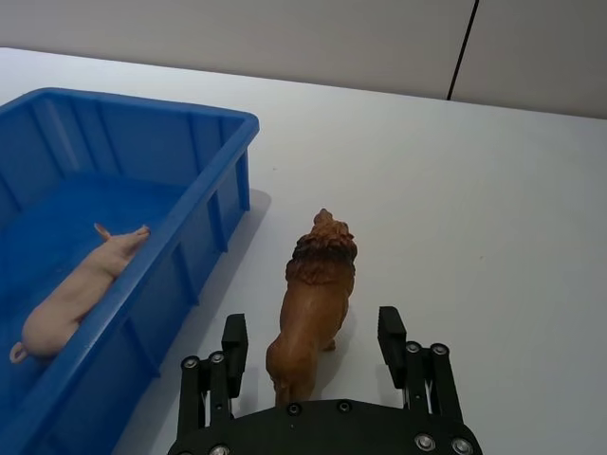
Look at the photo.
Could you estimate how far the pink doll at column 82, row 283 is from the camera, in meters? 0.19 m
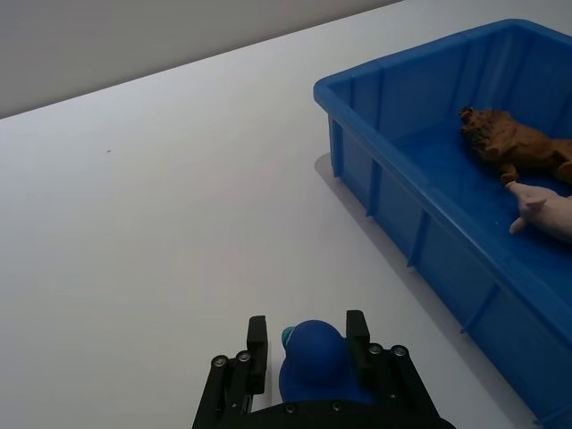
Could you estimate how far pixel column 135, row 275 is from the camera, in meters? 0.23 m
